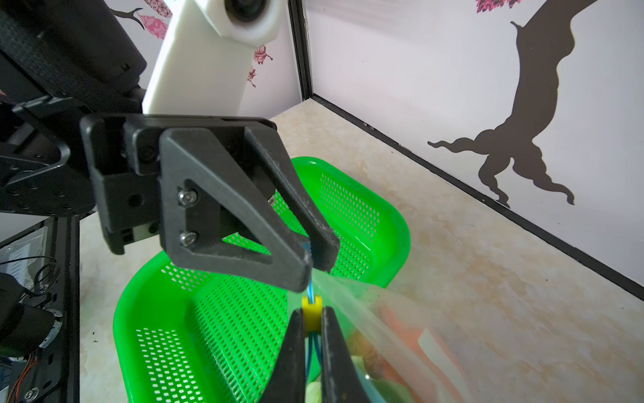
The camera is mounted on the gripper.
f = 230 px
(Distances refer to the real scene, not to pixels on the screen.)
Question: How far is it from the spot at [329, 130] over to the spot at [505, 348]? Tell me briefly.
Answer: About 0.535 m.

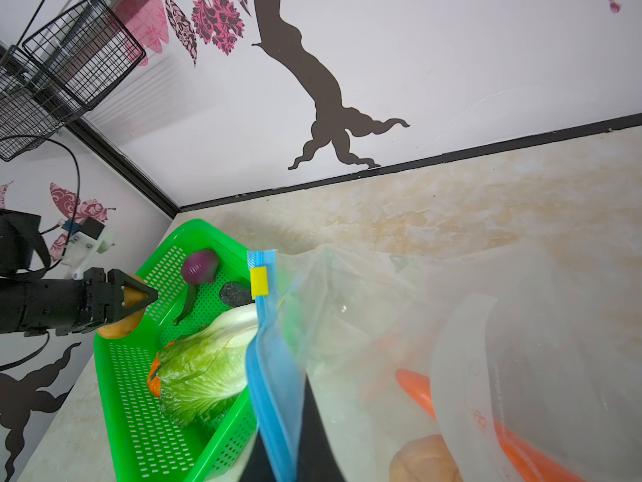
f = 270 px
Question: How far is it from the spot at [324, 233] over to the spot at [173, 137]? Tell me briefly.
Answer: About 0.431 m.

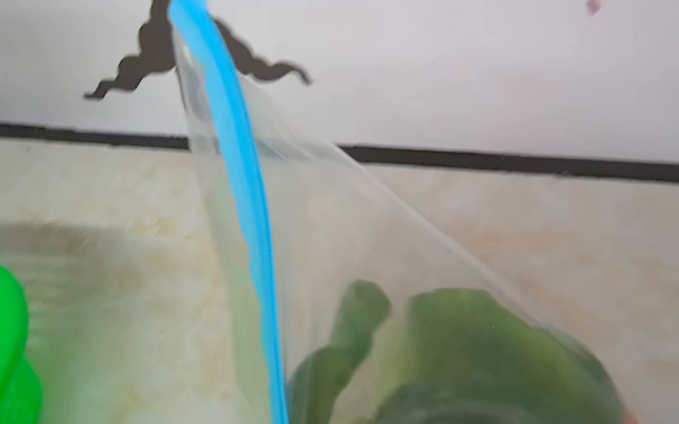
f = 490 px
Question: How far is it from the spot at [636, 162] over to the spot at [154, 71]? Tell me briefly.
Answer: About 0.459 m.

